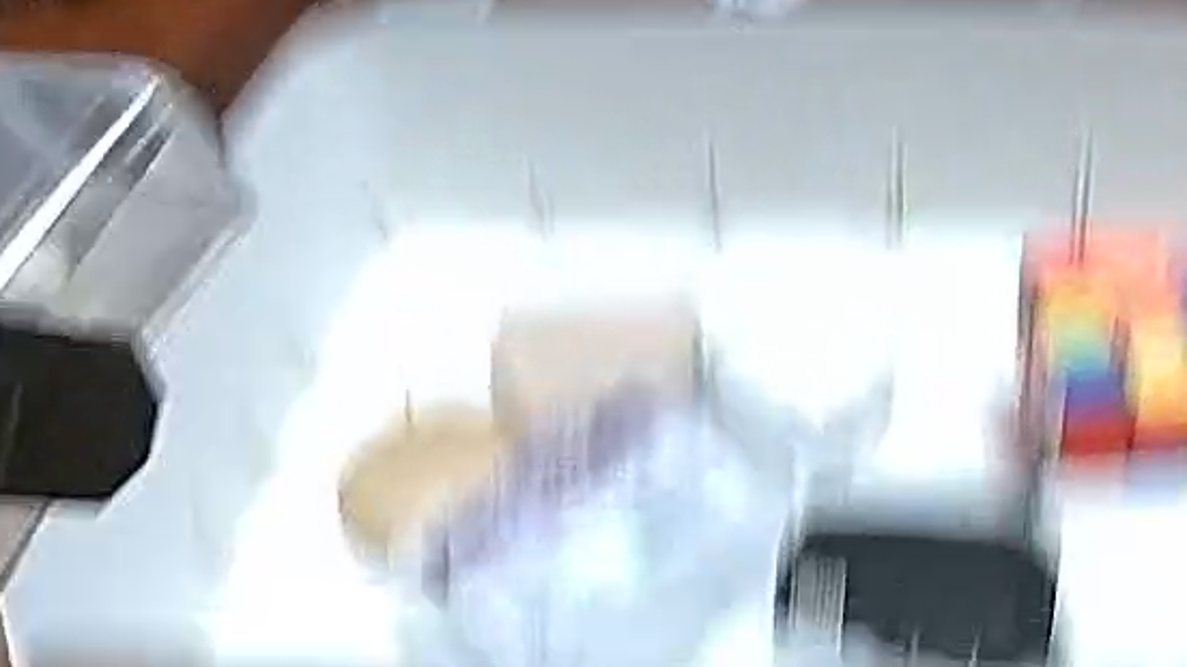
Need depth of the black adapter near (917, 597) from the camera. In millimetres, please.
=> 272 millimetres
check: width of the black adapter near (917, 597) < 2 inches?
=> yes
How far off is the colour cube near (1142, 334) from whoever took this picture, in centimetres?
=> 30.5 centimetres
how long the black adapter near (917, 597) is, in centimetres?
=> 5.8 centimetres
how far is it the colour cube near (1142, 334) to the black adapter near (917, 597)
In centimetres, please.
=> 8.9 centimetres
